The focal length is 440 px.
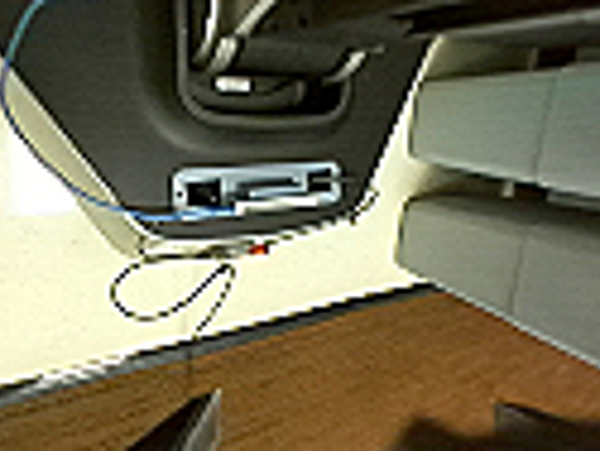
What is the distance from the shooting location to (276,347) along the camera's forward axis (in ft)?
3.407

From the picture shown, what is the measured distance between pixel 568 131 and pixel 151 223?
0.763 metres

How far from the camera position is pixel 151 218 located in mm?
442

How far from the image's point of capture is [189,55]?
1.360 ft

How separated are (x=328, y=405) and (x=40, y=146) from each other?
0.952 metres

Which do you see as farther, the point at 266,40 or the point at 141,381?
the point at 141,381

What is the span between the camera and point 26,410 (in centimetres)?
74.5

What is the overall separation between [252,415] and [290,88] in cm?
76.6

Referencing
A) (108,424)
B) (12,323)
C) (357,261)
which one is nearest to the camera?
(12,323)

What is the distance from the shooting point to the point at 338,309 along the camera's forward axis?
116.8 centimetres

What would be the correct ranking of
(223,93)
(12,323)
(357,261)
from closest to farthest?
1. (223,93)
2. (12,323)
3. (357,261)

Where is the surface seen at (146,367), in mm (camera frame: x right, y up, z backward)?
(-313, -288, -870)

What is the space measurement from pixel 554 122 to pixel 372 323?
66.5 centimetres

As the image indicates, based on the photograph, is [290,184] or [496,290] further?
[496,290]

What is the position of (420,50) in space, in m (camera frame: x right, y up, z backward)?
(0.173, 0.255, -0.642)

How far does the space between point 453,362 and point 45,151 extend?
1.356 meters

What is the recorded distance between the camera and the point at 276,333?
1.070 metres

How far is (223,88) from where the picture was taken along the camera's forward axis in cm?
52.6

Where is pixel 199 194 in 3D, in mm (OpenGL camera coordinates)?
(-112, 35, -476)

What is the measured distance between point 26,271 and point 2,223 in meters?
0.090

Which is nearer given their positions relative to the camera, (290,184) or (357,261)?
(290,184)

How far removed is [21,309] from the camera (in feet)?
2.378

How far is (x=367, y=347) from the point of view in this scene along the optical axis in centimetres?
122.0
